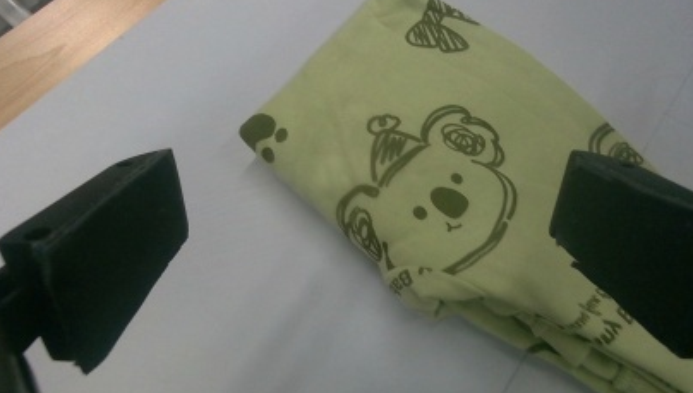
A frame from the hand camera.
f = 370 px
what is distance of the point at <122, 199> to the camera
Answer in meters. The depth is 0.067 meters.
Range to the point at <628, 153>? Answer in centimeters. I'd estimate 17.0 centimeters.
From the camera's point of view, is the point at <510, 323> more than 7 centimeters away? yes
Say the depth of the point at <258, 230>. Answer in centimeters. I'd say 19.1 centimeters.
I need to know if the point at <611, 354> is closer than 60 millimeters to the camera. no
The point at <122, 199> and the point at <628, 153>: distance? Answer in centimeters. approx 20.0 centimeters
